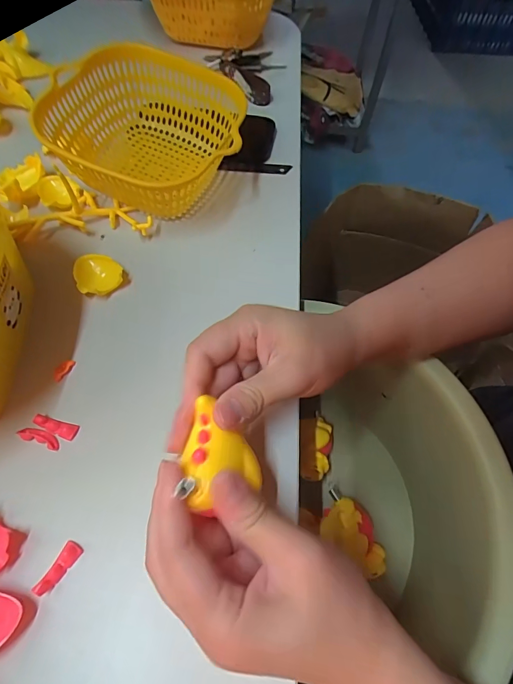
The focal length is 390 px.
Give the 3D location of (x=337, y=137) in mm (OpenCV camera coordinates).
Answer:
(331, -838, 1581)

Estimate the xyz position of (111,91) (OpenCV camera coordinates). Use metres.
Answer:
(-0.148, -0.256, 0.394)

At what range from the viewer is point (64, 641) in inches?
8.50

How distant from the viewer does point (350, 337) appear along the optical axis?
0.261 metres

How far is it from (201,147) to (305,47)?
142.2cm

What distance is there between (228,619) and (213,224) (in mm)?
334

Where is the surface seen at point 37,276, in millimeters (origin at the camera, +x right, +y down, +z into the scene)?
(-197, -59, 348)

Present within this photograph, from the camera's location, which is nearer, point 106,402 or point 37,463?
point 37,463

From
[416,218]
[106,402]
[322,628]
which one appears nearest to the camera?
[322,628]

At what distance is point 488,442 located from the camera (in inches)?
11.30

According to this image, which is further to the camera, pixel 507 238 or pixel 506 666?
pixel 507 238

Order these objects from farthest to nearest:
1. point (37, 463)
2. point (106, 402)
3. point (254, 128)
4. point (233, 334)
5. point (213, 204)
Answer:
point (254, 128) > point (213, 204) > point (106, 402) > point (37, 463) > point (233, 334)

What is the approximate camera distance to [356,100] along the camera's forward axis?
4.923 feet

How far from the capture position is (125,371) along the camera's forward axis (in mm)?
307

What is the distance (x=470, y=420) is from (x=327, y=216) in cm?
75.2

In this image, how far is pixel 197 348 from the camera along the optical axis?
227 mm

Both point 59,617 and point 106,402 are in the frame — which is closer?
point 59,617

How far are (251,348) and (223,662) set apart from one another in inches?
6.02

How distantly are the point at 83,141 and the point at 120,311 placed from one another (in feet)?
0.620

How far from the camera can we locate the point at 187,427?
0.216m

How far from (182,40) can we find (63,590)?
66.7cm

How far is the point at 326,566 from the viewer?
179 mm

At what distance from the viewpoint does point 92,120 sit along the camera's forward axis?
0.389m
